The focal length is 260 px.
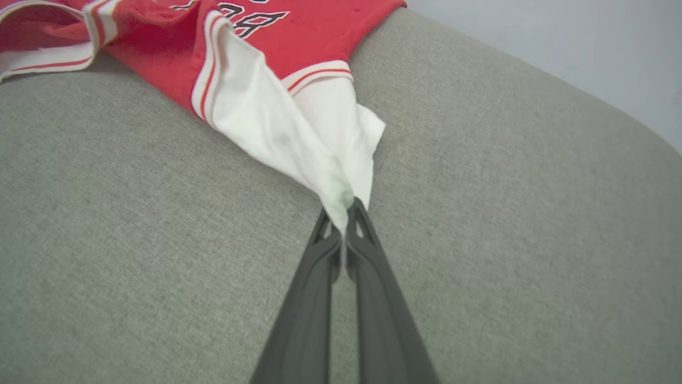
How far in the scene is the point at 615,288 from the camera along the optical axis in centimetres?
17.0

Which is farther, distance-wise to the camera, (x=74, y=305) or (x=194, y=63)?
(x=194, y=63)

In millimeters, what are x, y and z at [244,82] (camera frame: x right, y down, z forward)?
(-57, -64, 155)

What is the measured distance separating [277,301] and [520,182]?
0.630ft

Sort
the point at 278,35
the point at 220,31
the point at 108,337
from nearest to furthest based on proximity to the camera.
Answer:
the point at 108,337 → the point at 220,31 → the point at 278,35

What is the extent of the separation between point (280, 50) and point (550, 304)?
26.3cm

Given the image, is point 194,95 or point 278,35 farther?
point 278,35

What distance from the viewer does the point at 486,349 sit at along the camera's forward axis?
141mm

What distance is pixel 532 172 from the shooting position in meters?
0.202

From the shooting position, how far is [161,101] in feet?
0.579

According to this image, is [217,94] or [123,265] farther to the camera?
[217,94]

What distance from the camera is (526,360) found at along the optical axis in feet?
0.465

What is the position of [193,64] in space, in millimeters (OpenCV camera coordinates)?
(-97, -83, 169)

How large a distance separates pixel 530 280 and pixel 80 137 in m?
0.302

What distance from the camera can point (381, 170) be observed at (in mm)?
176

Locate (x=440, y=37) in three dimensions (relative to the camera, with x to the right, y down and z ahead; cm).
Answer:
(11.0, -16.4, 27.6)

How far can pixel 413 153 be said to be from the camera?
188 millimetres

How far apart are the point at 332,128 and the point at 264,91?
0.045 m

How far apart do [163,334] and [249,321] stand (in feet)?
0.138

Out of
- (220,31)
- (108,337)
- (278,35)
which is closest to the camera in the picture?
(108,337)

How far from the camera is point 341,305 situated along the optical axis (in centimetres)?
13.6

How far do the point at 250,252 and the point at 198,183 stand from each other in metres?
0.053

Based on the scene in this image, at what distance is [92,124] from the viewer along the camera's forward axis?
0.535ft
